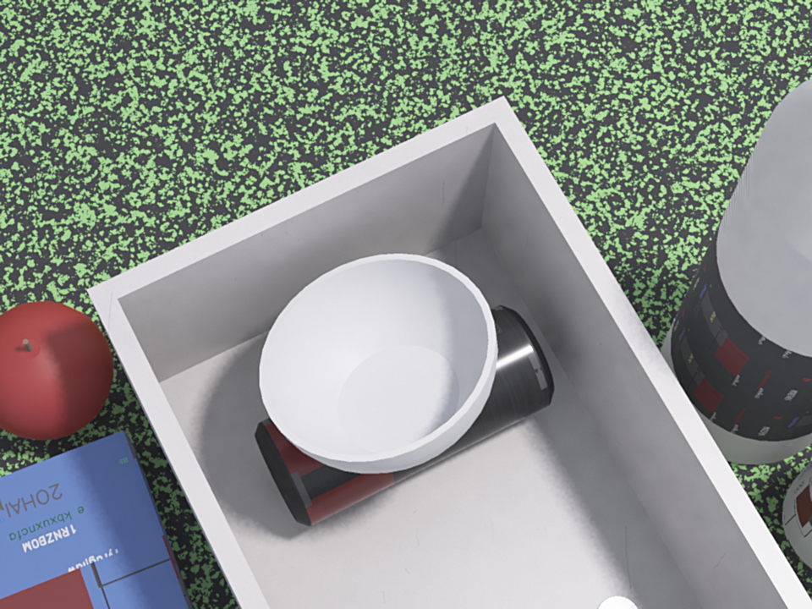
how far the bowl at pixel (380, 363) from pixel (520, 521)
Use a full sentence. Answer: A straight line from the bowl at pixel (380, 363) to pixel (520, 521) would be 10.5 centimeters long.
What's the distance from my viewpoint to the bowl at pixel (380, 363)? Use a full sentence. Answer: From the viewpoint of this photo, the bowl at pixel (380, 363) is 74.9 centimeters away.
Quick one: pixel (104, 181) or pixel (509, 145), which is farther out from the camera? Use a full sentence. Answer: When pixel (509, 145) and pixel (104, 181) are compared by camera distance, the farther is pixel (104, 181).
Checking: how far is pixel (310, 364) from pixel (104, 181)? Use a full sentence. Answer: The direct distance between pixel (310, 364) and pixel (104, 181) works out to 17.5 centimeters.
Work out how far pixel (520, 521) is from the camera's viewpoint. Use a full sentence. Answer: Pixel (520, 521) sits 78.0 centimeters from the camera.
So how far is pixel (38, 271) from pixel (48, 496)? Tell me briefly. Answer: Straight-line distance, pixel (38, 271) to pixel (48, 496): 13.0 centimeters.
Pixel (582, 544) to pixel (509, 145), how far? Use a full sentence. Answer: As the crow flies, pixel (582, 544) to pixel (509, 145) is 19.4 centimeters.
